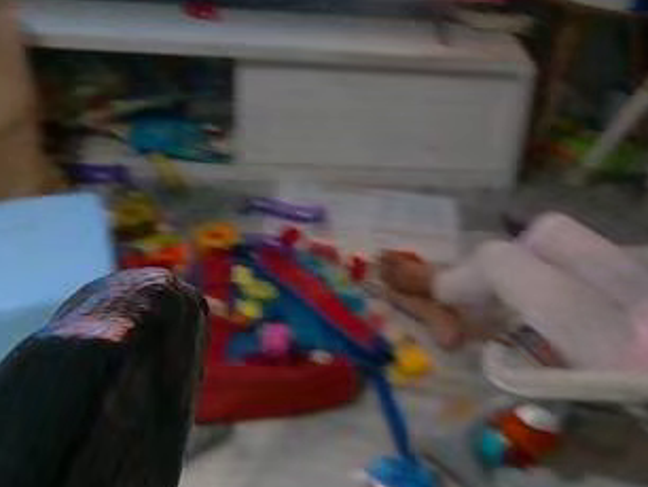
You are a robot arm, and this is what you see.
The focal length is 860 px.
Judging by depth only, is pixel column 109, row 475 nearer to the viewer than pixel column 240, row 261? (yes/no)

Yes.

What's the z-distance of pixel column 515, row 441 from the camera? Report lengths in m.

1.04 m.

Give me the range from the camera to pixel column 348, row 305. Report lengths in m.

1.33 m.

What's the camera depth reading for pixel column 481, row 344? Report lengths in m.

1.26 m.

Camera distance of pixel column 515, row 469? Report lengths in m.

1.06 m.

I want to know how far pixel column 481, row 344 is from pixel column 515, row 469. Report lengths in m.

0.24 m.

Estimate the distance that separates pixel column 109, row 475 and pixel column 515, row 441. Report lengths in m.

1.03 m.

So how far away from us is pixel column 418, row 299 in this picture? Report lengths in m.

1.32 m.

